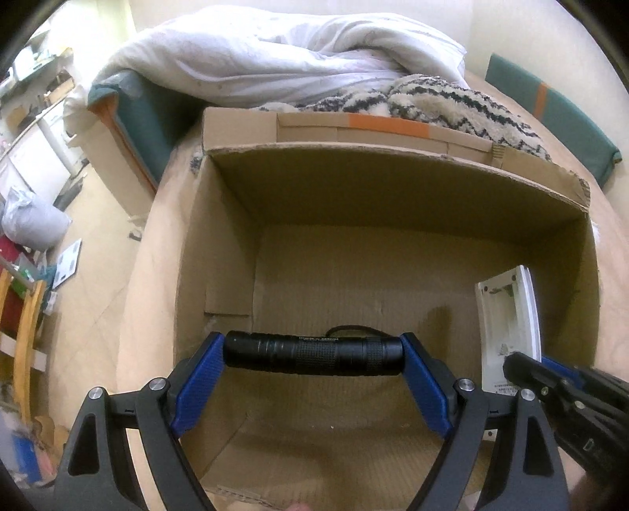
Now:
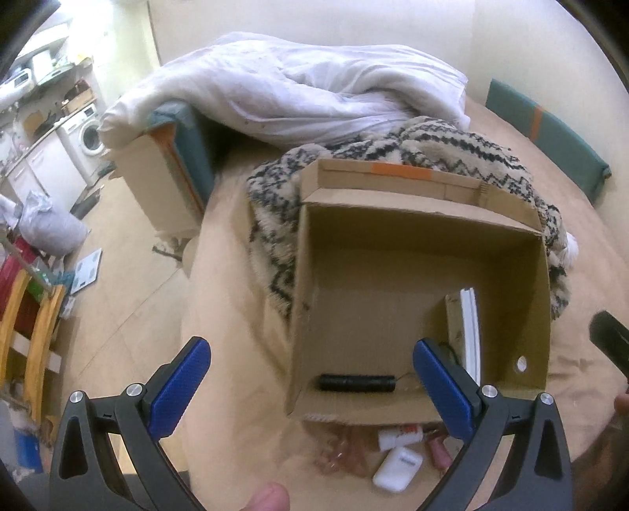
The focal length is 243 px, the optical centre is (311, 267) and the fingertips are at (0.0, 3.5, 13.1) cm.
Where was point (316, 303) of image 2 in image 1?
[260, 308]
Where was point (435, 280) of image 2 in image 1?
[440, 271]
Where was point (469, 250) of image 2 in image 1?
[489, 230]
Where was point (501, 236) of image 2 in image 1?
[532, 208]
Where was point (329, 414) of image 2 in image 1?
[257, 488]
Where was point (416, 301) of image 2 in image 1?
[411, 302]
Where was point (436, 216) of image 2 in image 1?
[438, 163]
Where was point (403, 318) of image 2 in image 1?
[390, 328]
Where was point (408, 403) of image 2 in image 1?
[400, 462]
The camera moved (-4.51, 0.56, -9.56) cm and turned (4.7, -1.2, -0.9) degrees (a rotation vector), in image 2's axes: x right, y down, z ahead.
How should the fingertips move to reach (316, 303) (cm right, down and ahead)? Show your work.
In image 1: (260, 308)
Lens distortion: small
Corrected for the turn = (260, 308) rotated by (-4.7, 1.2, 0.9) degrees = (264, 328)
Parallax in x = 264 − 316 = -52 px
Pixels from centre = 264 − 311 = -47 px
Depth = (focal length × move right − pixels from centre × move ahead) / parallax = (243 × (-4.51) − (-47) × (-9.56)) / (-52) = (-1095.93 − 449.32) / (-52) = -1545.25 / (-52) = 29.7 cm
Right of the camera = (x − centre x) × depth / focal length = (316 − 311) × 29.7 / 243 = 0.6 cm
Down from the camera = (y − centre y) × depth / focal length = (303 − 267) × 29.7 / 243 = 4.4 cm
Offset = (right, down, depth) − fingertips = (0.6, 4.4, 29.7) − (0.0, 3.5, 13.1) = (0.6, 0.9, 16.6) cm
Between the fingers? no
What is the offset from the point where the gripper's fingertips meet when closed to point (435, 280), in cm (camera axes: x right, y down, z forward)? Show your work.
In image 1: (440, 271)
Lens distortion: significant, but it mostly cancels in the depth
Corrected for the turn = (440, 271) rotated by (-4.7, 1.2, 0.9) degrees = (447, 293)
Parallax in y = 293 − 280 = 13 px
Pixels from centre = 293 − 267 = 26 px
Depth = (focal length × move down − pixels from centre × move ahead) / parallax = (243 × 0.56 − 26 × (-9.56)) / 13 = (136.08 − (-248.56)) / 13 = 384.64 / 13 = 29.6 cm
Right of the camera ≈ 16.6 cm
Down from the camera ≈ 1.7 cm
Offset = (right, down, depth) − fingertips = (16.6, 1.7, 29.6) − (0.0, 3.5, 13.1) = (16.6, -1.8, 16.5) cm
Between the fingers? no
